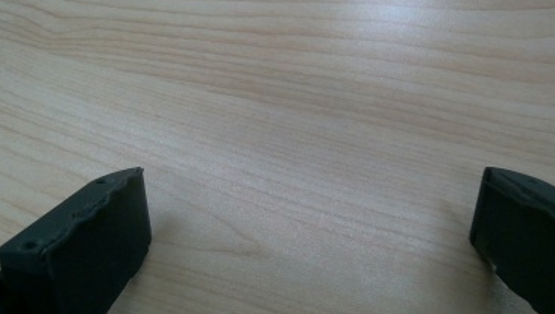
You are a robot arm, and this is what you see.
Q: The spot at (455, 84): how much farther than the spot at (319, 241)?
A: 1.0 in
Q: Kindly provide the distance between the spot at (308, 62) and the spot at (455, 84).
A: 2.2 in
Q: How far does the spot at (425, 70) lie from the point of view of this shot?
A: 4.9 in
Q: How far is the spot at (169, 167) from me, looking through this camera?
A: 4.3 in
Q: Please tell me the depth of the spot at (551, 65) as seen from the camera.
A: 4.9 in
